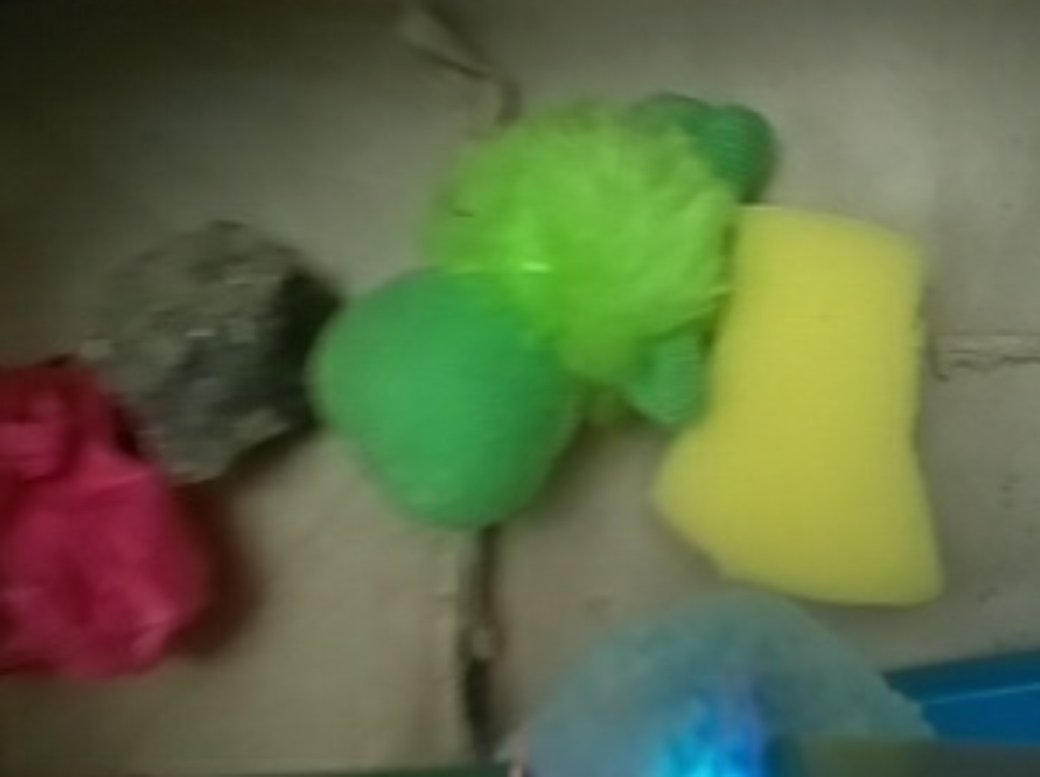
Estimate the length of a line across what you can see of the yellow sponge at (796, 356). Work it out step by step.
Real span: about 5.3 cm
Opposite edges: (796, 211), (796, 593)
Span in the image = 593 - 211 = 382 px
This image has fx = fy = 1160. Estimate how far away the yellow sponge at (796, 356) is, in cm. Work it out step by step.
Depth = focal length * real span / span in the image = 1160 * 5.3 / 382 = 16.1 cm
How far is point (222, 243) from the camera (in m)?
0.172
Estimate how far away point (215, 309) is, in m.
0.164
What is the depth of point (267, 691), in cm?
19.3
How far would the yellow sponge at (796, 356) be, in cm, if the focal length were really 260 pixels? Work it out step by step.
Depth = focal length * real span / span in the image = 260 * 5.3 / 382 = 3.6 cm
